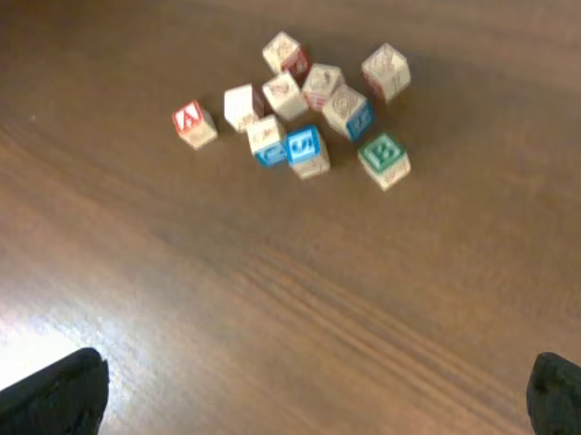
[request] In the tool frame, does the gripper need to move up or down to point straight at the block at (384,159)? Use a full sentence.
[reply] For pointing at the block at (384,159), the required vertical shift in gripper coordinates is down.
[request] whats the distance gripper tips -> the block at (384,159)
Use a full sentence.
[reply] Measured from the fingertips, the block at (384,159) is 284 millimeters away.
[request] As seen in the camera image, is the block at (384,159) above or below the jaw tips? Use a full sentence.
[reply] In the camera image, the block at (384,159) is above the jaw tips.
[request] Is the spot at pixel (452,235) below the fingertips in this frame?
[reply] No.
